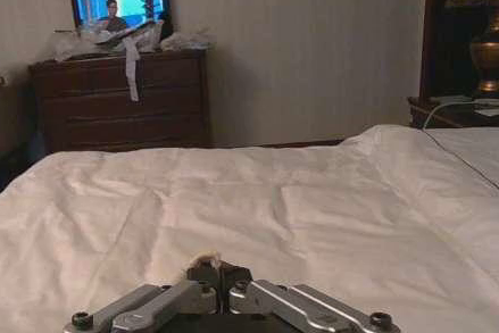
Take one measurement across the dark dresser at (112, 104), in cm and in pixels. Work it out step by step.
True span: about 115.0 cm
Edge pixels: (38, 109), (207, 98)
Apparent span = sqrt((207 - 38)^2 + (109 - 98)^2) = 169 px
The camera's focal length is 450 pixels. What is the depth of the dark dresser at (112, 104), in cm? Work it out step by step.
Depth = focal length * true span / apparent span = 450 * 115.0 / 169 = 306.2 cm
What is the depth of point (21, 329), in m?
0.642
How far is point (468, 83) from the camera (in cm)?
302.7
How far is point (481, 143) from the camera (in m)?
1.184
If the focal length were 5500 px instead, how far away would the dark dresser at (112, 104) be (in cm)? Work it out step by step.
Depth = focal length * true span / apparent span = 5500 * 115.0 / 169 = 3742.6 cm
